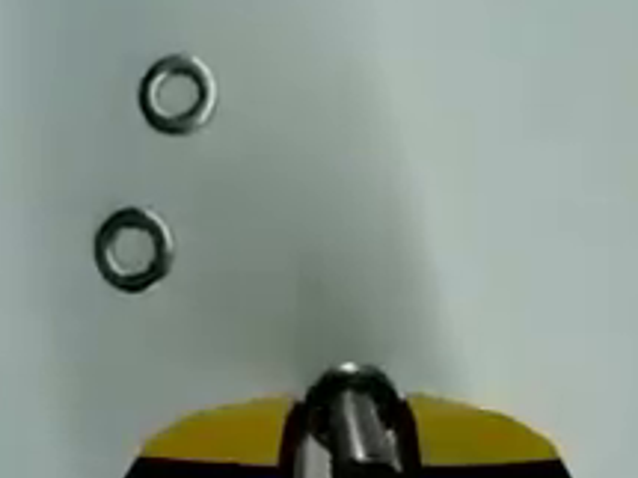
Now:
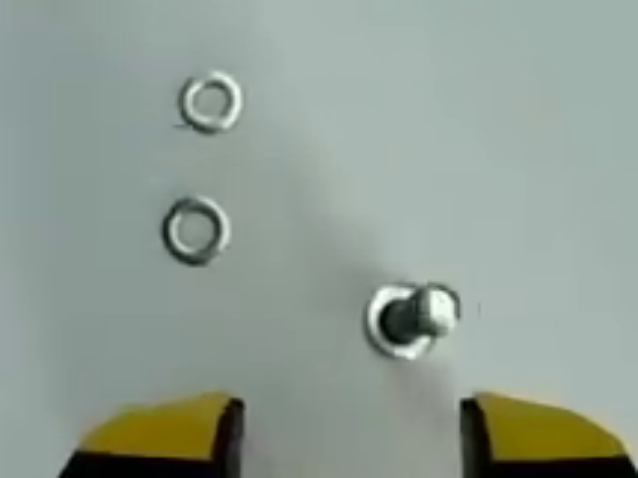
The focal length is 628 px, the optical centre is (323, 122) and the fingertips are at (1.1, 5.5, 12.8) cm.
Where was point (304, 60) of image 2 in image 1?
[298, 58]
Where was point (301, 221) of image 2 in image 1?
[258, 258]
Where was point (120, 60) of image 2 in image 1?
[84, 25]
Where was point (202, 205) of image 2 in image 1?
[147, 219]
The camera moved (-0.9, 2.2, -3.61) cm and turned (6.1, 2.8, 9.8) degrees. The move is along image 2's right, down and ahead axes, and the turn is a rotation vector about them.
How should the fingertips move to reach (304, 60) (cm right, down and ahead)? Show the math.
Match in image 1: (298, 58)
Lens distortion: small
Without the rotation = (298, 58) rotated by (-6.1, -2.8, -9.8) degrees = (263, 132)
Shift in y = 132 - 60 = 72 px
Pixels from centre = 132 - 122 = 10 px
Depth = (focal length × move down - pixels from centre × move ahead) / shift = (628 × 2.2 - 10 × (-3.61)) / 72 = (1381.6 - (-36.1)) / 72 = 1417.7 / 72 = 19.7 cm
Right of the camera = (x - centre x) × depth / focal length = (304 - 323) × 19.7 / 628 = -0.6 cm
Down from the camera = (y - centre y) × depth / focal length = (60 - 122) × 19.7 / 628 = -1.9 cm
From the fingertips = (right, down, depth) - fingertips = (-0.6, -1.9, 19.7) - (1.1, 5.5, 12.8) = (-1.7, -7.4, 6.9) cm
Between the fingers? no
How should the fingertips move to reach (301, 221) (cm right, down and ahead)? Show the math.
Match in image 1: (258, 258)
Lens distortion: small
Without the rotation = (258, 258) rotated by (-6.1, -2.8, -9.8) degrees = (255, 343)
Shift in y = 343 - 221 = 122 px
Pixels from centre = 343 - 122 = 221 px
Depth = (focal length × move down - pixels from centre × move ahead) / shift = (628 × 2.2 - 221 × (-3.61)) / 122 = (1381.6 - (-797.81)) / 122 = 2179.41 / 122 = 17.9 cm
Right of the camera = (x - centre x) × depth / focal length = (301 - 323) × 17.9 / 628 = -0.6 cm
Down from the camera = (y - centre y) × depth / focal length = (221 - 122) × 17.9 / 628 = 2.8 cm
From the fingertips = (right, down, depth) - fingertips = (-0.6, 2.8, 17.9) - (1.1, 5.5, 12.8) = (-1.7, -2.7, 5.1) cm
Between the fingers? no
